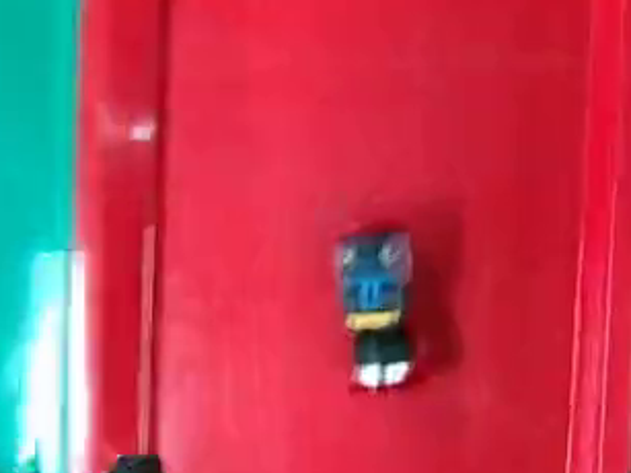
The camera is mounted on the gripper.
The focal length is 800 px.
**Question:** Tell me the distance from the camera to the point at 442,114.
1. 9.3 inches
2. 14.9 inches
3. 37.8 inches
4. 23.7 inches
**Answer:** 2.

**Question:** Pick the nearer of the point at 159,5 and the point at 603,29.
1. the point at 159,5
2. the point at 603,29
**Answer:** 2.

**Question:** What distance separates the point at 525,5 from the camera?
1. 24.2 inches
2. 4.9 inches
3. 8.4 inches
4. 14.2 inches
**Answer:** 4.

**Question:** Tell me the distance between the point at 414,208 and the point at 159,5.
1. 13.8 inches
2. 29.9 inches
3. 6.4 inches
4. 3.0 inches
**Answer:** 3.

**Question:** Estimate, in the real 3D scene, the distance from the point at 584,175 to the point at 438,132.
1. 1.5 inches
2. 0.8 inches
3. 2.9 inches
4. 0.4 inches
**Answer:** 3.

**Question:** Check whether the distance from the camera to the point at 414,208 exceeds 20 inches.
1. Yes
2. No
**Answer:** 2.

